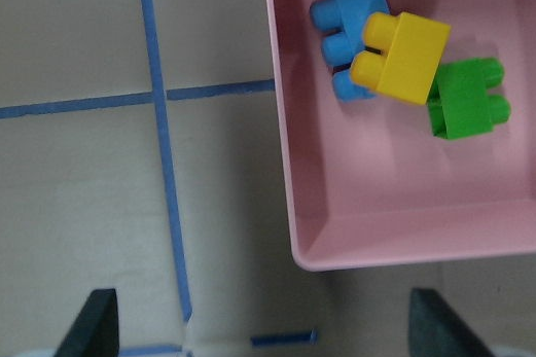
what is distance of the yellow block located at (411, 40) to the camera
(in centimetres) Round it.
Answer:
35
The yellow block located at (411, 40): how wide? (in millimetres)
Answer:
55
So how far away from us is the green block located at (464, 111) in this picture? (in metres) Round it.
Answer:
0.38
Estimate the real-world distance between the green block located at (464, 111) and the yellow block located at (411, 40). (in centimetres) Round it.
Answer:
8
